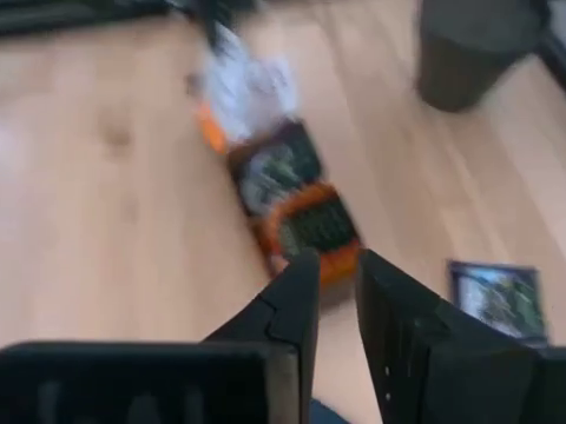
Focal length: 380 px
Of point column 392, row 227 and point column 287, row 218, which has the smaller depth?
Point column 287, row 218
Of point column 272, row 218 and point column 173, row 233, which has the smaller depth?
Point column 272, row 218
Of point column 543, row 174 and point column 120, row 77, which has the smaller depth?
Point column 543, row 174
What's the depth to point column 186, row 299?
33.5 centimetres
